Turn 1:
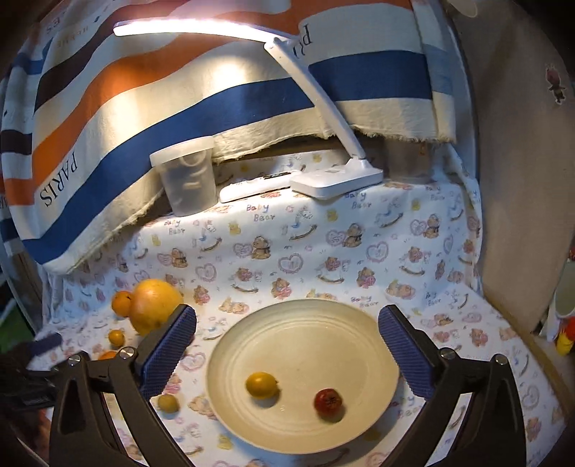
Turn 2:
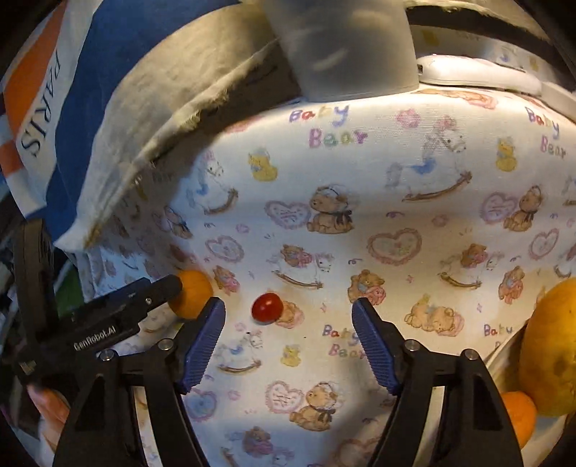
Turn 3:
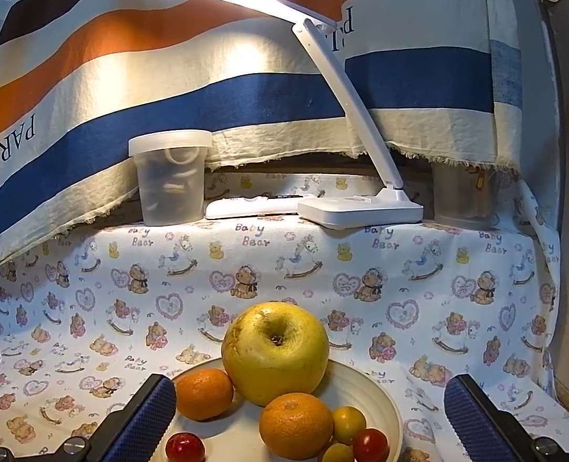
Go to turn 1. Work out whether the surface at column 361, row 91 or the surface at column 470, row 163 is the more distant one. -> surface at column 470, row 163
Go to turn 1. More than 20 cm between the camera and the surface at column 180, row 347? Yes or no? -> No
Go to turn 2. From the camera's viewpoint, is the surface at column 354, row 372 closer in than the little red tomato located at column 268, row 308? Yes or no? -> Yes
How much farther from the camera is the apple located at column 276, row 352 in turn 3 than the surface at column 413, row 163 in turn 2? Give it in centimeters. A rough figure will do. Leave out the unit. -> 14
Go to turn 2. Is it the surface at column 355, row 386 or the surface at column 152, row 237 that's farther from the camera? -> surface at column 152, row 237
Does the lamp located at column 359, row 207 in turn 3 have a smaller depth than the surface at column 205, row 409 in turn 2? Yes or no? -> No
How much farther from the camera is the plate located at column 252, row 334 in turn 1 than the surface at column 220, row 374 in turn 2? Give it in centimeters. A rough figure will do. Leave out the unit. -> 10
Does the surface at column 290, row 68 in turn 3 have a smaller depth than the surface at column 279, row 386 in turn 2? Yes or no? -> No
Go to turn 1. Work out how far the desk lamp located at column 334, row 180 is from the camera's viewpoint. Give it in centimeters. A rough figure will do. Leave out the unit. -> 27
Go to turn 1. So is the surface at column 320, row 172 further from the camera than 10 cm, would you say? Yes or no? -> Yes
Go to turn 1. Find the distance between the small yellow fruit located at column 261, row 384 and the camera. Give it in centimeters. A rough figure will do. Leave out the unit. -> 17
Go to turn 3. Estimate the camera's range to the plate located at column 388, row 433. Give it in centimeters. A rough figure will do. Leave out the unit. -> 19
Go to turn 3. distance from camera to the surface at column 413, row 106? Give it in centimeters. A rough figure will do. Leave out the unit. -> 29
